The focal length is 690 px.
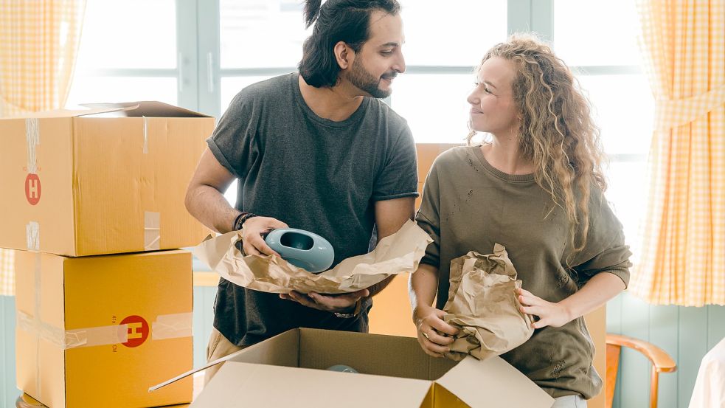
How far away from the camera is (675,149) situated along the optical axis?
266cm

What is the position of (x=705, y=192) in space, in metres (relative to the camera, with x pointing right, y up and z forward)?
(1.31, 0.05, 2.65)

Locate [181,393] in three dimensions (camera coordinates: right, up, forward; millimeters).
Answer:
(-446, -466, 1704)

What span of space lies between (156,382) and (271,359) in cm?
67

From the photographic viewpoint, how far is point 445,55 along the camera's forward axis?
3016 millimetres

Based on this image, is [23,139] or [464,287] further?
[23,139]

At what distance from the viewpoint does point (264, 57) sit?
302cm

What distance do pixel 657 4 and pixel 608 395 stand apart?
5.05 ft

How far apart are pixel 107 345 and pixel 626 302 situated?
6.83 ft

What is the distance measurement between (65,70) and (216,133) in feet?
5.52

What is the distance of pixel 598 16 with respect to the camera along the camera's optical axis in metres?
2.97

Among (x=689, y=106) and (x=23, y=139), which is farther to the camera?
(x=689, y=106)

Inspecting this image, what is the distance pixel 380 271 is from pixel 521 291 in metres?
0.23

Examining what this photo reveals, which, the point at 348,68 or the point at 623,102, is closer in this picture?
the point at 348,68

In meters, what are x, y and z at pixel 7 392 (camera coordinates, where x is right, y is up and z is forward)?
(-1.52, -0.81, 2.96)

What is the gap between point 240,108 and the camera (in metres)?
1.43

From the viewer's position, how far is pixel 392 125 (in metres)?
1.49

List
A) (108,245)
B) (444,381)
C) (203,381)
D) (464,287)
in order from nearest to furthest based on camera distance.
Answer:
(444,381) → (464,287) → (108,245) → (203,381)

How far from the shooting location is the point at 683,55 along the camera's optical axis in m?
2.66

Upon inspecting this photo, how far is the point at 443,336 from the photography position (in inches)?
43.2

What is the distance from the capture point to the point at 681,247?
2695mm

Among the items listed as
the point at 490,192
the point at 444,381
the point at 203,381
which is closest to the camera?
the point at 444,381

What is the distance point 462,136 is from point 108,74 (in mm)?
1553
